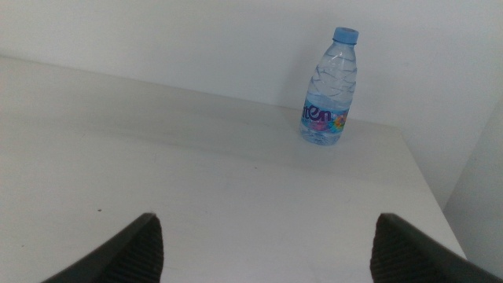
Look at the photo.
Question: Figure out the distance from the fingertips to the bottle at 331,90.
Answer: The bottle at 331,90 lies roughly 40.8 centimetres from the fingertips.

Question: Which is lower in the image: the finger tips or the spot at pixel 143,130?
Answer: In the image, the finger tips appear lower than the spot at pixel 143,130.

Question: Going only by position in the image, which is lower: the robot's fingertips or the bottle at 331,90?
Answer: In the image, the robot's fingertips appear lower than the bottle at 331,90.

